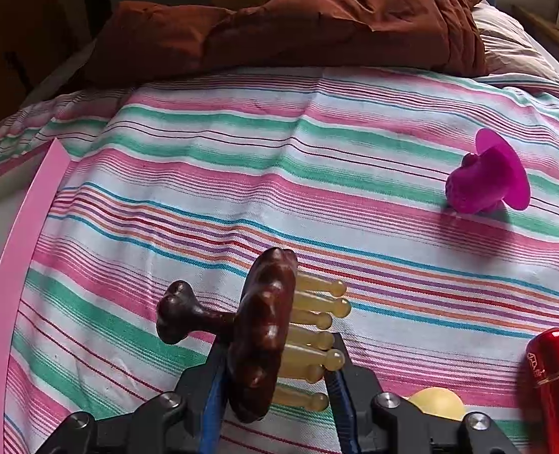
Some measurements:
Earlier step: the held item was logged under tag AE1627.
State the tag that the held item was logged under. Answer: The held item was logged under tag AE1627.
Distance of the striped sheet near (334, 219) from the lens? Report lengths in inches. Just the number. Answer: 7.0
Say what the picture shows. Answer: A robotic gripper is holding a brown object with pale yellow prongs over a striped sheet, with a few colourful items around it.
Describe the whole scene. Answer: A gripper with black jaws holds a dark brown toy-like object with a row of pale yellow prongs above a striped bed sheet. A magenta object with a round disc lies towards the right, and parts of a red object and a yellow object show near the lower right. Brown fabric is bunched up at the back, and a pink-edged item sits at the left.
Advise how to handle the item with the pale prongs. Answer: Hold it by its brown body.
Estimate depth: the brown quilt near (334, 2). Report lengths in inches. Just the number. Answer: 10.4
